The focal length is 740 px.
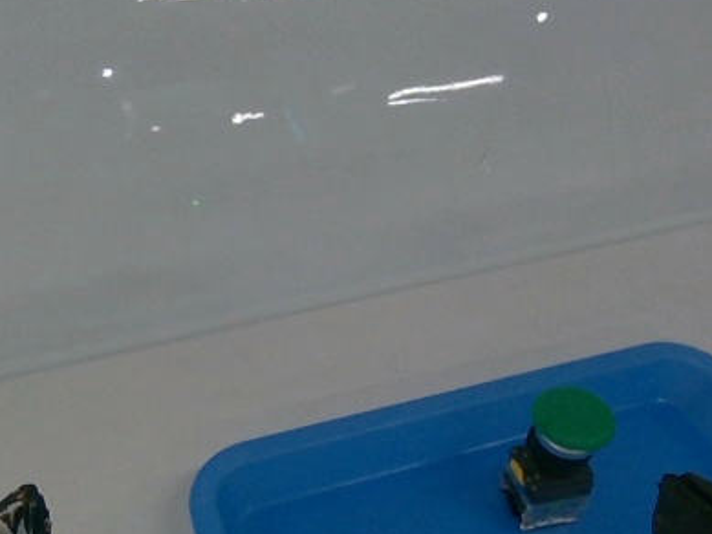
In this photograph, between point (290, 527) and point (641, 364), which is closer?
point (290, 527)

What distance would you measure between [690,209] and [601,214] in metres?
0.094

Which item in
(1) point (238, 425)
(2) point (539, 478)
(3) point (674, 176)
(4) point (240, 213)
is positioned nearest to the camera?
(2) point (539, 478)

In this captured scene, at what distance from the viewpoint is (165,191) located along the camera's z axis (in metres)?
0.478

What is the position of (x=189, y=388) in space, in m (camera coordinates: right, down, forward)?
(-0.105, 0.077, 0.453)

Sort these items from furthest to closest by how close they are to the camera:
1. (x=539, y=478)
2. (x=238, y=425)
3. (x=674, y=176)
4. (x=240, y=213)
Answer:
(x=674, y=176) > (x=240, y=213) > (x=238, y=425) > (x=539, y=478)

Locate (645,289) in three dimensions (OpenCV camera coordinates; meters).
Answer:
(0.212, 0.019, 0.566)

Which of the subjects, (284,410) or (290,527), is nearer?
(290,527)

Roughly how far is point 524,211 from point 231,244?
9.18 inches

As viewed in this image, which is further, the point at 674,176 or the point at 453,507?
the point at 674,176

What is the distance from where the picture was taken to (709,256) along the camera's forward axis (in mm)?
607

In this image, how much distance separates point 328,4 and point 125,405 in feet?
0.941

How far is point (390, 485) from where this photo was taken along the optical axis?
15.61 inches

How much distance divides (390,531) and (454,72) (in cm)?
32.5

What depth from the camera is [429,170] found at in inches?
21.68

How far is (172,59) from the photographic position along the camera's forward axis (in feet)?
1.518

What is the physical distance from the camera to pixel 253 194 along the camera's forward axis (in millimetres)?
501

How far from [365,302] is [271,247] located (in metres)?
0.078

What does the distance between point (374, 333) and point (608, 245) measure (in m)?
0.223

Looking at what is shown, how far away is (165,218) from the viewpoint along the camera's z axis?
1.580 feet

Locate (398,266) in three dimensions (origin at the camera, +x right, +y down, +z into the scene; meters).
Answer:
(0.029, 0.001, 0.559)

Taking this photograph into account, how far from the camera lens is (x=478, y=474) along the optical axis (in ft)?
1.333

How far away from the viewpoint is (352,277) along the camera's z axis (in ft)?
1.793
